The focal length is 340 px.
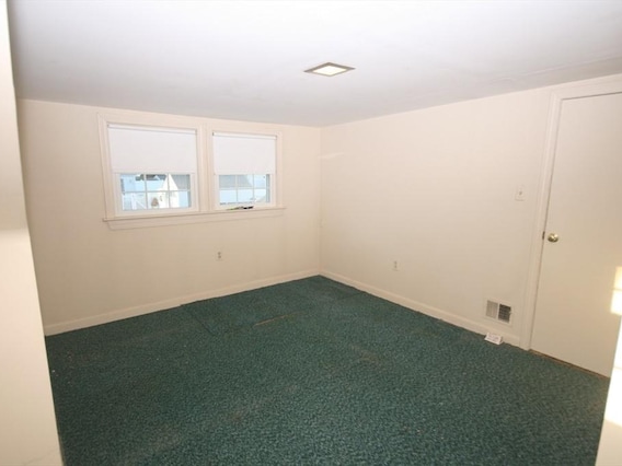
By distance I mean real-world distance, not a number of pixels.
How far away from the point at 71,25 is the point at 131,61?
1.57ft

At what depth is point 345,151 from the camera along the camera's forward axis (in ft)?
14.6

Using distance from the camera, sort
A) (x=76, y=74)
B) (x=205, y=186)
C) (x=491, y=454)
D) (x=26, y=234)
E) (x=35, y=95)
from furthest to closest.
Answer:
(x=205, y=186) → (x=35, y=95) → (x=76, y=74) → (x=491, y=454) → (x=26, y=234)

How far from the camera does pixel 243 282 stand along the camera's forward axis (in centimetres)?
447

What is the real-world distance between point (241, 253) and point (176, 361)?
1.80 metres

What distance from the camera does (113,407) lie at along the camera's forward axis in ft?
7.43

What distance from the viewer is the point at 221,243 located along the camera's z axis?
423 centimetres

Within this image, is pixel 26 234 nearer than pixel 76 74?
Yes

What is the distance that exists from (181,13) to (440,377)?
2749 millimetres

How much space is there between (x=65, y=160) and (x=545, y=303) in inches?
173

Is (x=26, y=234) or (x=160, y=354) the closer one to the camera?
(x=26, y=234)

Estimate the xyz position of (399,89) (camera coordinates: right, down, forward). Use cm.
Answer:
(70, -114, 269)

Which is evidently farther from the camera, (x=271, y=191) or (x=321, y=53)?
(x=271, y=191)

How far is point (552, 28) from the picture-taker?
1585 millimetres

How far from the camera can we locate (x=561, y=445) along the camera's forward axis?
191 centimetres

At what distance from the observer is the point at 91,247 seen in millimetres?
3424

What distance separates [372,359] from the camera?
281 centimetres

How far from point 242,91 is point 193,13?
4.19 ft

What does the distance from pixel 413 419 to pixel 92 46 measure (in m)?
2.81

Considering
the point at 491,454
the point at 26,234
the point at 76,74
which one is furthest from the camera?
the point at 76,74

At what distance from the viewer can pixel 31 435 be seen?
1.27 m

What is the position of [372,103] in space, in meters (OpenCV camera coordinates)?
(0.58, -1.22, 3.21)

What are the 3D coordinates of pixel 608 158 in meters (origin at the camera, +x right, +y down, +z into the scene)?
(2.12, -0.53, 2.40)
